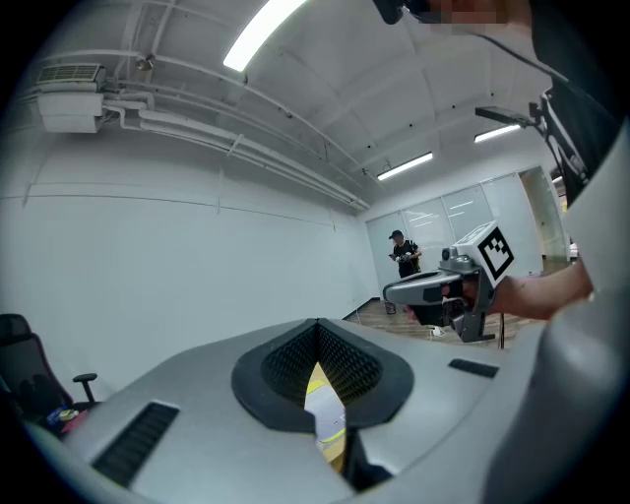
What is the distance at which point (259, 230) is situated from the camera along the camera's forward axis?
76.94 inches

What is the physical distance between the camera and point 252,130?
2009 millimetres

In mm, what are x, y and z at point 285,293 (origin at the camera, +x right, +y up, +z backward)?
(-407, -635, -2041)

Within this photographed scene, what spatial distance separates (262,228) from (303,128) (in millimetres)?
2046

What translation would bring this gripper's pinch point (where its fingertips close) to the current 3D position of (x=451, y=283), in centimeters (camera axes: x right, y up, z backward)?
(16.9, 0.8, -4.1)

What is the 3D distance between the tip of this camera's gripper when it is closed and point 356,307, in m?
3.539

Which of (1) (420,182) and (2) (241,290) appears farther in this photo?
(1) (420,182)

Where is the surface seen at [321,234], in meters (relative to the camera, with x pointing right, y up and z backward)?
(0.131, 0.284, -2.913)

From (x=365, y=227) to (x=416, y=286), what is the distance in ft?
14.094

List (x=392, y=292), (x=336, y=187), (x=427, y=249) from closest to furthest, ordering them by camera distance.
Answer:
1. (x=392, y=292)
2. (x=336, y=187)
3. (x=427, y=249)

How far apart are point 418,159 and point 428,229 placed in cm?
167.1

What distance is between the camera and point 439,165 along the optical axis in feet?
9.155

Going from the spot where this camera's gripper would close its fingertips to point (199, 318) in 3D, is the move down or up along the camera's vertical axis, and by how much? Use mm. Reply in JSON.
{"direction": "down", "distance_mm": 643}

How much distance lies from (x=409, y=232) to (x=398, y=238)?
1210 mm

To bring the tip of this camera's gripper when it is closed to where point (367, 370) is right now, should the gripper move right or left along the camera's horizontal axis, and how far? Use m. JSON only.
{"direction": "right", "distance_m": 0.017}

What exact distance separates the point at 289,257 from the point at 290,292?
1.739 feet

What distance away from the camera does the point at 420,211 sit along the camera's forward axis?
3.193 metres

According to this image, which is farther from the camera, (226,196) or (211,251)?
(226,196)

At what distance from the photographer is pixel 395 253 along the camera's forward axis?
2.687 meters

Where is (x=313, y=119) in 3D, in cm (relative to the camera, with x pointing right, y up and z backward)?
(-2.1, 228.7, -213.8)

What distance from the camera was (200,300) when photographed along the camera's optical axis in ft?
4.103

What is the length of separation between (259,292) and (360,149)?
355.8 cm

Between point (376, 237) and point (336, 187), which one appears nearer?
point (336, 187)

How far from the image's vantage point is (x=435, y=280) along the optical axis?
164mm

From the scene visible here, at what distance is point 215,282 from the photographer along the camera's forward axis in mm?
1405

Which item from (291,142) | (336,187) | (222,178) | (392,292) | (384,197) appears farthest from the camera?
(384,197)

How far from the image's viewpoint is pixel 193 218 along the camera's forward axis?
1.352m
